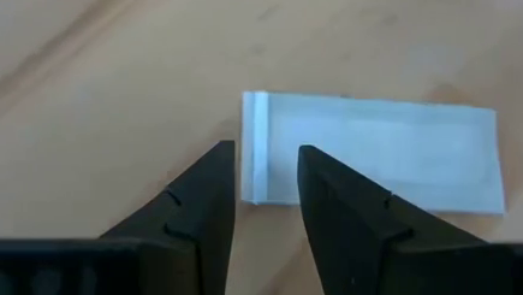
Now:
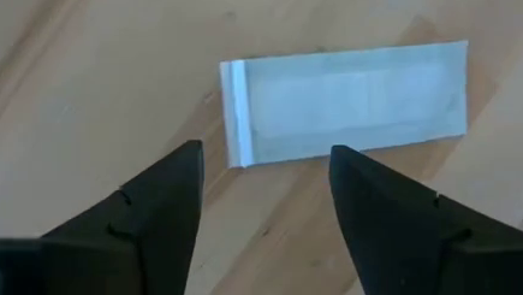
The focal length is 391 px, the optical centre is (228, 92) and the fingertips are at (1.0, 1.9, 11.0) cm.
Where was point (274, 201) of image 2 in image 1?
[285, 254]
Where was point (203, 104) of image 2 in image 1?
[218, 131]
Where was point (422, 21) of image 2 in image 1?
[447, 86]
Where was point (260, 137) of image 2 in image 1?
[275, 174]
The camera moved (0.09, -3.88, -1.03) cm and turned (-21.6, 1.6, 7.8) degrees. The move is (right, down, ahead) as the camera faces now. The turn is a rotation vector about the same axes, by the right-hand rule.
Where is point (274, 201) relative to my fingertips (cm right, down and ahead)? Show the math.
Match in image 1: (285, 254)
Lens distortion: small
With the camera's turn undone = (285, 254) rotated by (21.6, -1.6, -7.8) degrees = (280, 91)
Disparity in y = 91 - 201 = -110 px
Pixels from centre = 91 - 92 = -1 px
Depth = (focal length * move down - pixels from centre * move ahead) / disparity = (391 * (-3.88) - (-1) * (-1.03)) / (-110) = (-1517.08 - 1.03) / (-110) = -1518.11 / (-110) = 13.8 cm
Right of the camera = (x - centre x) * depth / focal length = (274 - 228) * 13.8 / 391 = 1.6 cm
Down from the camera = (y - centre y) * depth / focal length = (201 - 92) * 13.8 / 391 = 3.8 cm
Offset = (right, down, depth) - fingertips = (1.6, 3.8, 13.8) - (1.0, 1.9, 11.0) = (0.6, 1.9, 2.8) cm
Between the fingers? no
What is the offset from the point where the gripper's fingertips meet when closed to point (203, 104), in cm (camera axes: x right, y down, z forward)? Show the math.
Match in image 1: (218, 131)
Lens distortion: small
With the camera's turn undone = (218, 131) rotated by (21.6, -1.6, -7.8) degrees = (202, -17)
Disparity in y = -17 - 104 = -121 px
Pixels from centre = -17 - 92 = -109 px
Depth = (focal length * move down - pixels from centre * move ahead) / disparity = (391 * (-3.88) - (-109) * (-1.03)) / (-121) = (-1517.08 - 112.27) / (-121) = -1629.35 / (-121) = 13.5 cm
Right of the camera = (x - centre x) * depth / focal length = (203 - 228) * 13.5 / 391 = -0.9 cm
Down from the camera = (y - centre y) * depth / focal length = (104 - 92) * 13.5 / 391 = 0.4 cm
Offset = (right, down, depth) - fingertips = (-0.9, 0.4, 13.5) - (1.0, 1.9, 11.0) = (-1.9, -1.5, 2.5) cm
Between the fingers? no
